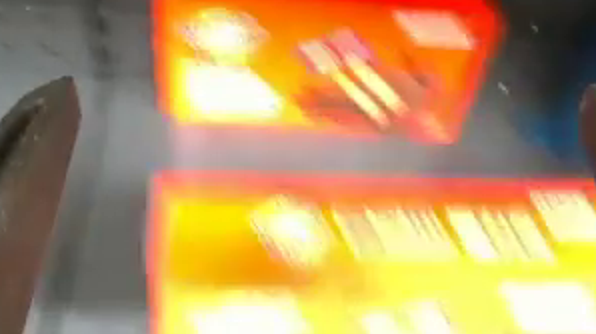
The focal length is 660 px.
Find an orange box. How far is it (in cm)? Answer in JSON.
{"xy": [333, 43], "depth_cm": 37.1}
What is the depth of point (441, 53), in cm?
37.8
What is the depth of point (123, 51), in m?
0.414
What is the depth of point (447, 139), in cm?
42.2
